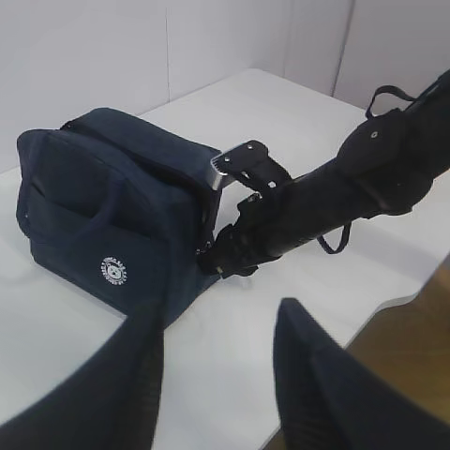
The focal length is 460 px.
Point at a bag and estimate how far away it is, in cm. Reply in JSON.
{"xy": [117, 208], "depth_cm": 43.8}
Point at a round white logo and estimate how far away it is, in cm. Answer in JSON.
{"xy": [112, 269], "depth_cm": 48.7}
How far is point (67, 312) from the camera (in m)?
0.541
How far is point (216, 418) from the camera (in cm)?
45.7
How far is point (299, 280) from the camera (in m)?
0.596
